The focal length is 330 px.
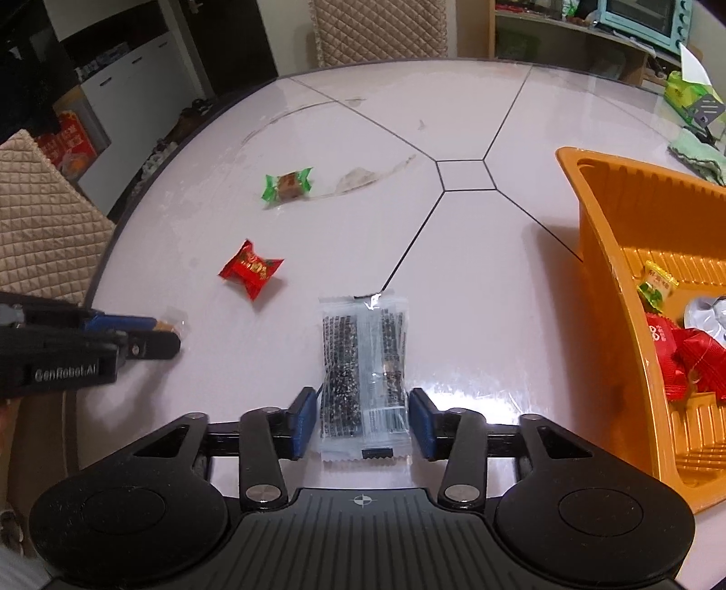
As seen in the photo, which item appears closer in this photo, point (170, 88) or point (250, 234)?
point (250, 234)

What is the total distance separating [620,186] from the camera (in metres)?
0.171

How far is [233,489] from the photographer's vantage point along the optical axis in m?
0.155

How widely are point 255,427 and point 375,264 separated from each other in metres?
0.160

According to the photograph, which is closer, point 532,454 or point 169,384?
point 532,454

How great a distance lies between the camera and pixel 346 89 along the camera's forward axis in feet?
1.324

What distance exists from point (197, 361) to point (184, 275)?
8.5 centimetres

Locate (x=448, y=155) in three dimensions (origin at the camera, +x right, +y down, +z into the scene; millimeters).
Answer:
(80, -147, 285)

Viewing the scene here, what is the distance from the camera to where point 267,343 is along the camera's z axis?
0.206 metres

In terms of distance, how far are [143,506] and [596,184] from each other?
266 millimetres

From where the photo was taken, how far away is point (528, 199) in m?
0.243

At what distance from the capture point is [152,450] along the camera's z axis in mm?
68

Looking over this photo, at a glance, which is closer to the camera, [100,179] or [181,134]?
[100,179]

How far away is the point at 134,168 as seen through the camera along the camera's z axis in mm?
1772

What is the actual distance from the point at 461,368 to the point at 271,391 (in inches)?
4.29

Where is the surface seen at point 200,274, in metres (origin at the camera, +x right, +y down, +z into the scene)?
(-0.128, -0.031, 0.247)

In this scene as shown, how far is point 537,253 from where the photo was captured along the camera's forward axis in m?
0.214

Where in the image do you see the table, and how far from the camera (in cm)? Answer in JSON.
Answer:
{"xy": [454, 114], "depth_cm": 33.0}
